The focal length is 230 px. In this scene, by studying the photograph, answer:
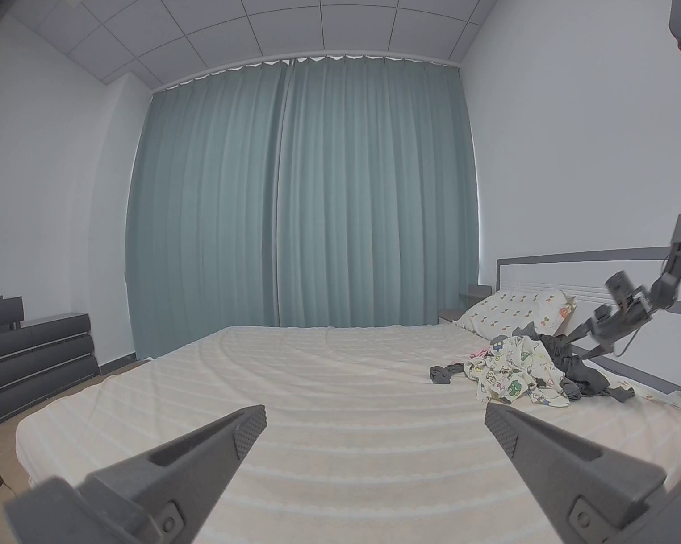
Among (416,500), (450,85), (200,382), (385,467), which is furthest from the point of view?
(450,85)

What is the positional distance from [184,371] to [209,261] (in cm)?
124.7

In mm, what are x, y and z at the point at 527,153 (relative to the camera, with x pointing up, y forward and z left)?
(760, 1055, -1101)

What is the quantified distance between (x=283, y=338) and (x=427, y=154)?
182.5 centimetres

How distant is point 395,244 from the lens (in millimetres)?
1798

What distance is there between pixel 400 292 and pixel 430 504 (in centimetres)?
161.6

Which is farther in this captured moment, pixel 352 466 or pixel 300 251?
pixel 300 251

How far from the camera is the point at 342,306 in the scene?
5.960ft

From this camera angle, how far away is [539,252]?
100.7cm

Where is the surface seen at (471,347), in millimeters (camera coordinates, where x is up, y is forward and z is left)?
(-342, 920, -598)

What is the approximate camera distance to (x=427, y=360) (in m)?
0.836

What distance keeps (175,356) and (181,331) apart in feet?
3.600

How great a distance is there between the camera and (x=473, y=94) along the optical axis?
62.98 inches

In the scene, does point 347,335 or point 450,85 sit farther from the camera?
point 450,85

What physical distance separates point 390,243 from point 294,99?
158.7cm

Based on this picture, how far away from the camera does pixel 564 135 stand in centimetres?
73.6

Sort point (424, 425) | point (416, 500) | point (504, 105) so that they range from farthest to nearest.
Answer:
point (504, 105) → point (424, 425) → point (416, 500)

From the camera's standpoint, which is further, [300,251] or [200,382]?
[300,251]

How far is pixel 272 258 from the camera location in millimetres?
1840

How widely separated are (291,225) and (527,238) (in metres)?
1.671

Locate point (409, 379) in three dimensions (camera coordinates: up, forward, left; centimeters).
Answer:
(-35.7, 69.3, -22.4)

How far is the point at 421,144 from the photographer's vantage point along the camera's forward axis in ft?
5.919

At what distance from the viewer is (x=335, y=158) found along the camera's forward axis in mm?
1836
